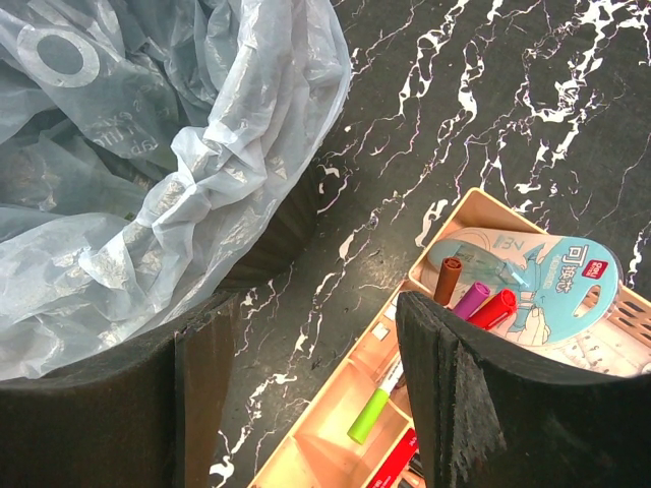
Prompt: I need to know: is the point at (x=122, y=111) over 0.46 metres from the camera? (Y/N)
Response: N

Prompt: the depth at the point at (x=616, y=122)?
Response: Around 0.375 metres

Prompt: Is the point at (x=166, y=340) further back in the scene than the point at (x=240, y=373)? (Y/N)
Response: N

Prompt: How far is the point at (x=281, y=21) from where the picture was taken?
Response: Around 0.132 metres

